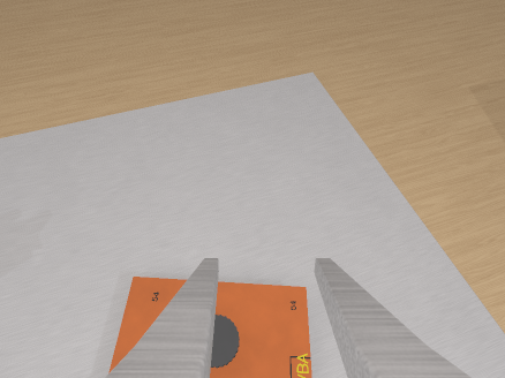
Measured in the wrist cam image, the book located at (257, 324)'s vertical distance from the end effector's aim line is 9 inches down.
The straight-line distance between the gripper tips and the cap located at (224, 341) is 11 inches.
The hand-frame displacement from the fingertips to pixel (427, 285) is 10 inches right, 9 inches down and 10 inches forward.
The distance from the fingertips to pixel (264, 247) is 14 inches.
The off-center distance of pixel (295, 172) from the gripper centerline is 4 inches right.
The axial distance from the jaws to the book located at (257, 324) is 8 inches.
